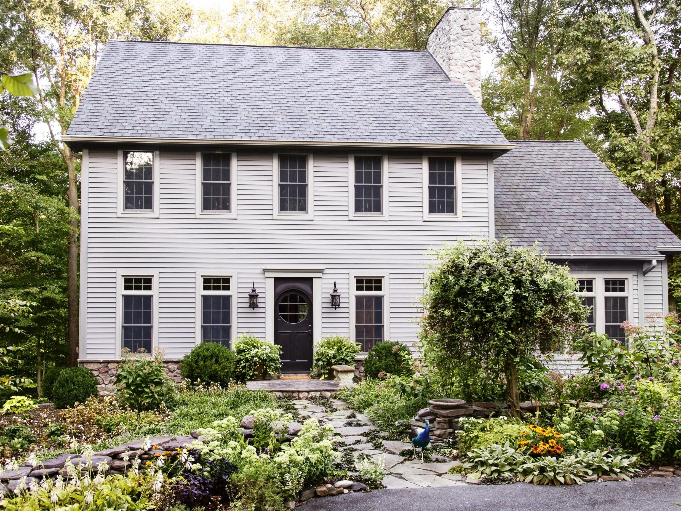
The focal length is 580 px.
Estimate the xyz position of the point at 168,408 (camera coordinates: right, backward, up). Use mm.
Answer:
(-2731, -9222, -2429)

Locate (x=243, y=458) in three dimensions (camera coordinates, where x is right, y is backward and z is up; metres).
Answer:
(-0.94, -5.64, -1.98)

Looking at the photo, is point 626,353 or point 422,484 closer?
point 422,484

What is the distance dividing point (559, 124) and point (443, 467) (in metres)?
21.3

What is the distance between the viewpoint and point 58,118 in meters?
18.2

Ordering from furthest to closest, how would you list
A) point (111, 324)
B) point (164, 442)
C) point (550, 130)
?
point (550, 130), point (111, 324), point (164, 442)

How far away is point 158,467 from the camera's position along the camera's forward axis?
5143mm

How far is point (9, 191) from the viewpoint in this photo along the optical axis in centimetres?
1498

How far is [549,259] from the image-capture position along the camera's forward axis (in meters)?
13.4

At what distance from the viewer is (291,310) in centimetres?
1288

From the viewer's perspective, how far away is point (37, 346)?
18.3m

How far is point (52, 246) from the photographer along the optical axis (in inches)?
671

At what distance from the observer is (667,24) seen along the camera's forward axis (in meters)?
21.1

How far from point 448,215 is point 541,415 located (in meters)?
6.48

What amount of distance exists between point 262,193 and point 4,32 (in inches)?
458

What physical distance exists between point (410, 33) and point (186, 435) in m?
21.7

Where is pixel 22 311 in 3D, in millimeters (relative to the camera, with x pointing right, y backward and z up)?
(-4499, -8266, -791)

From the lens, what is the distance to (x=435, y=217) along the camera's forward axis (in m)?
13.2

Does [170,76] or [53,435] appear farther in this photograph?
[170,76]

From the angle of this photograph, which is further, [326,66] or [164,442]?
[326,66]

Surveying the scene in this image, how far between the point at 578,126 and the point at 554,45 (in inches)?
140

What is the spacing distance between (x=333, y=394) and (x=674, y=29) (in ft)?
63.9

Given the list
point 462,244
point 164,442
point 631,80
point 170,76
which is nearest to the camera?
point 164,442
